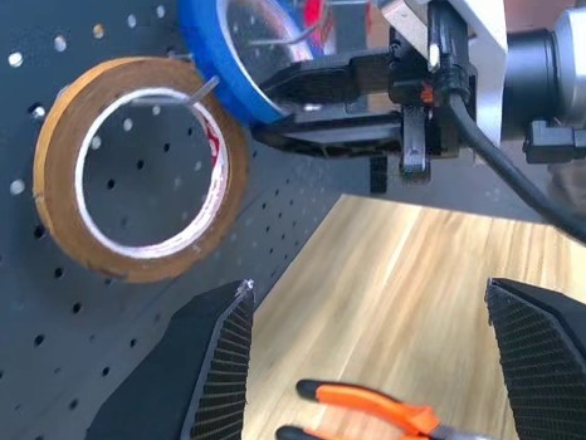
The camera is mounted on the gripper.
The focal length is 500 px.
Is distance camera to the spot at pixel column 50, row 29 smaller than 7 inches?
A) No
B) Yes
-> A)
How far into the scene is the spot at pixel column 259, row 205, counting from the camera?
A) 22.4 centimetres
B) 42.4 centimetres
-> B)
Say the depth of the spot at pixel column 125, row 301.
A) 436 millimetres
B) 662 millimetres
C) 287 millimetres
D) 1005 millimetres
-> C)
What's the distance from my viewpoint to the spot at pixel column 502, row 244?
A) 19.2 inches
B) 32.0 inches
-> A)
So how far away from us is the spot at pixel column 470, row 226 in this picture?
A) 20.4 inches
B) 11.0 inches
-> A)
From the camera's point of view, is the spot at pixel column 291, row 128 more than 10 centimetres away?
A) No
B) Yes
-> B)
